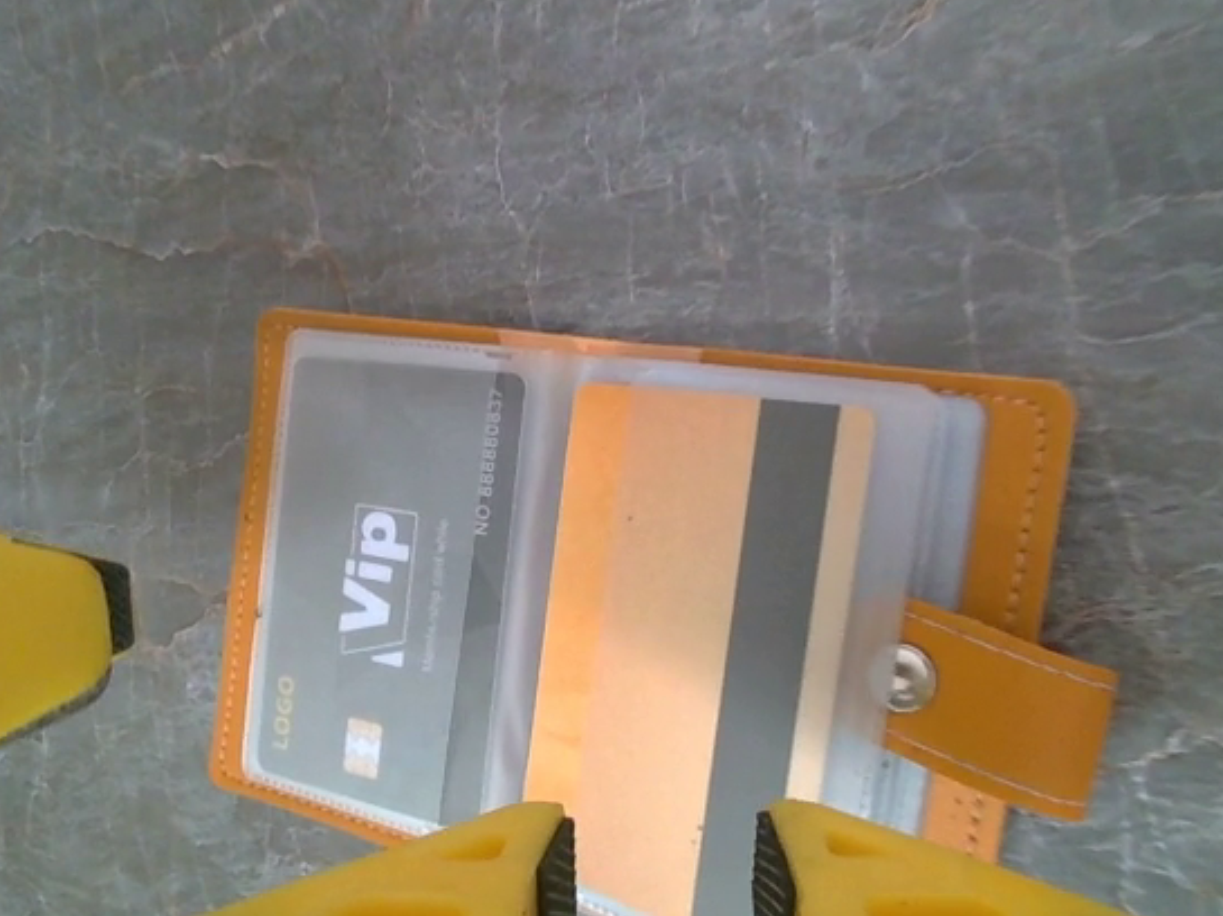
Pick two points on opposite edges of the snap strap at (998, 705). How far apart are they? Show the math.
True size ≈ 2.2 cm
Edges: (969, 787), (1023, 640)
Apparent size = √((1023 − 969)² + (787 − 640)²) = 157 px
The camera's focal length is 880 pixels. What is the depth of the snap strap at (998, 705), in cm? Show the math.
Depth = focal length × true size / apparent size = 880 × 2.2 / 157 = 12.3 cm
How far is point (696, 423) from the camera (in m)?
0.141
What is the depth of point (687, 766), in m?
0.141
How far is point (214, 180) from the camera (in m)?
0.199
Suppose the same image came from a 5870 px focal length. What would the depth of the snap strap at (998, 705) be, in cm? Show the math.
Depth = focal length × true size / apparent size = 5870 × 2.2 / 157 = 82.3 cm
